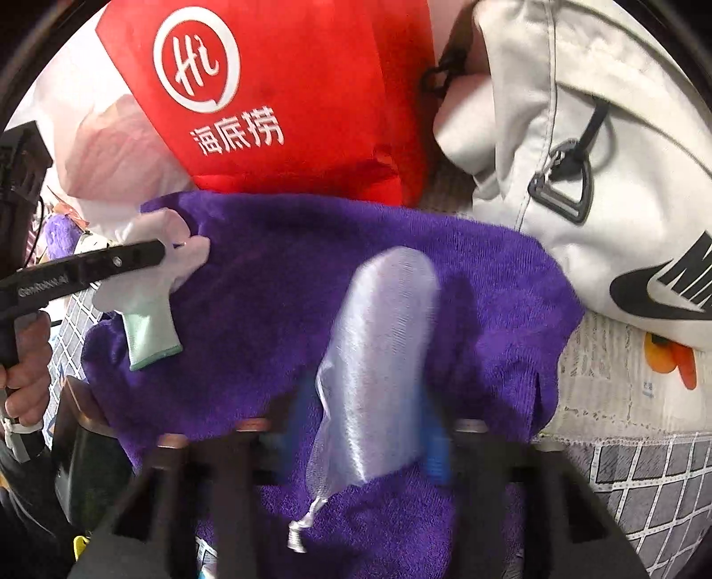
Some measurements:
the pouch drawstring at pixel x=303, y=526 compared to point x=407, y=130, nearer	The pouch drawstring at pixel x=303, y=526.
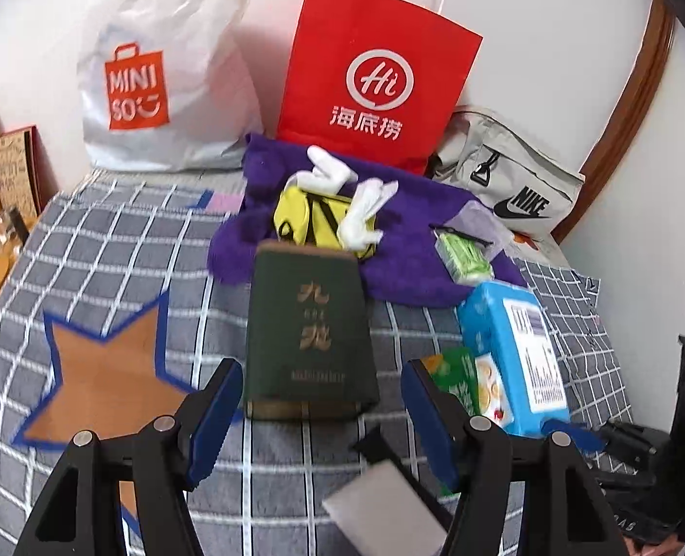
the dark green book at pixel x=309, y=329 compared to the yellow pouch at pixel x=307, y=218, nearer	The dark green book.
